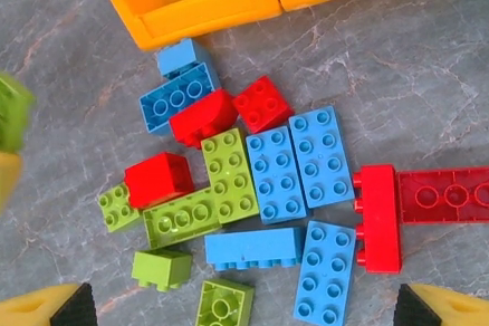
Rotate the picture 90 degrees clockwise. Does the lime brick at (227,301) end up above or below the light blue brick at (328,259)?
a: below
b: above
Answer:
b: above
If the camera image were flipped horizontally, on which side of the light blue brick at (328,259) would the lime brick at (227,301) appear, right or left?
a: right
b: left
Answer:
a: right
